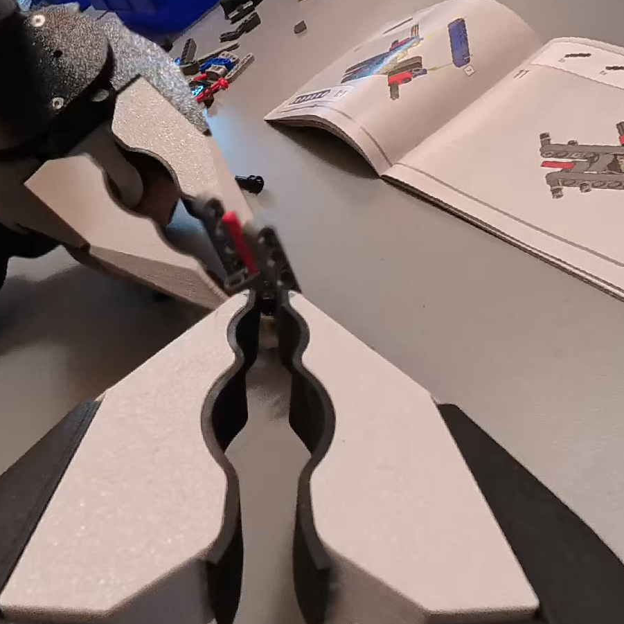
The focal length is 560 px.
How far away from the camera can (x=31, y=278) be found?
1.194ft

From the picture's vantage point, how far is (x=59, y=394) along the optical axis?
26.9cm

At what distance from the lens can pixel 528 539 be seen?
0.238 ft

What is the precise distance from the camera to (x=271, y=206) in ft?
0.983

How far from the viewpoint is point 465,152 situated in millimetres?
259

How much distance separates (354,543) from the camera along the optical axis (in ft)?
0.230

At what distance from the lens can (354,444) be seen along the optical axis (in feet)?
0.281

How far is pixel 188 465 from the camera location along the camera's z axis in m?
0.079

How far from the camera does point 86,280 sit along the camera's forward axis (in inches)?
13.04
